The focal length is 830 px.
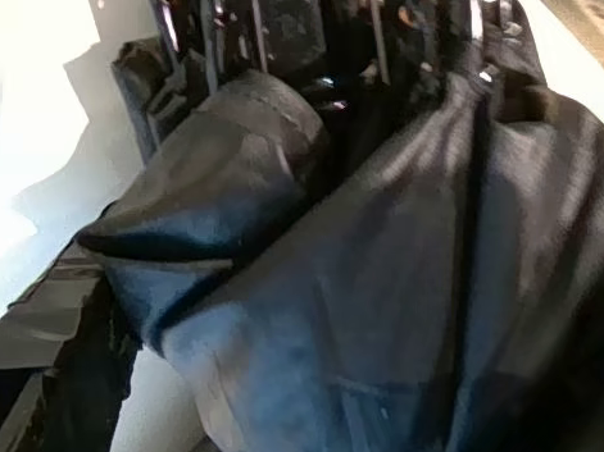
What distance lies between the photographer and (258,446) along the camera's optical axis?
87 mm

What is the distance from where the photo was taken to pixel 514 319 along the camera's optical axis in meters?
0.08

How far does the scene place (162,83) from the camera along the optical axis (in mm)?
98

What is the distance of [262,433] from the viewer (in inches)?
3.39

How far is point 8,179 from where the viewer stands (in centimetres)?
12.4

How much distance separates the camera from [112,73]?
120mm

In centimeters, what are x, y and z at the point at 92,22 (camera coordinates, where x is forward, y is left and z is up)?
(11.9, 2.8, 2.8)

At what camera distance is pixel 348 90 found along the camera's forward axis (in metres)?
0.09

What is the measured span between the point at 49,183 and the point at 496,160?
0.07m

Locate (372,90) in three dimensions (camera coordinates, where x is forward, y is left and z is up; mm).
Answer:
(89, -8, 14)

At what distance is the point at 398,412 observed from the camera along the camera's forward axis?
82mm

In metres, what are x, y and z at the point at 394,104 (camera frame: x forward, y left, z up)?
(0.088, -0.010, 0.013)

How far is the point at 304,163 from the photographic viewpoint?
0.09m
